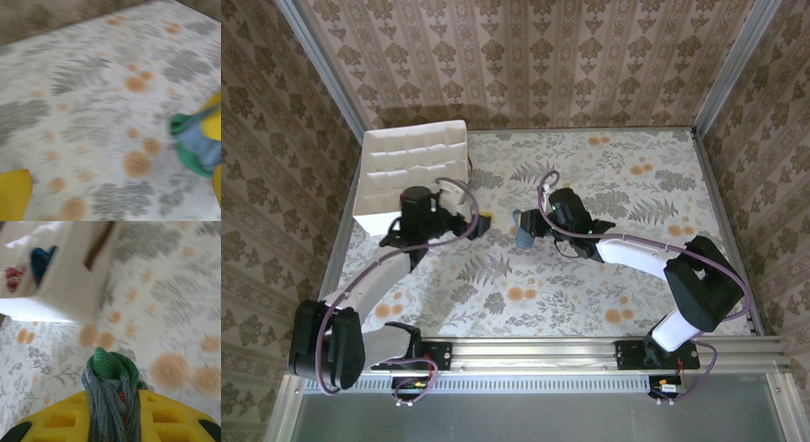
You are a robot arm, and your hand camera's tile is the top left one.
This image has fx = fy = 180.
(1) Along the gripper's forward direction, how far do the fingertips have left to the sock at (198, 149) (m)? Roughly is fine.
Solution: 0.07 meters
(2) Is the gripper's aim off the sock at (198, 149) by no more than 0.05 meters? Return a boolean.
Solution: false
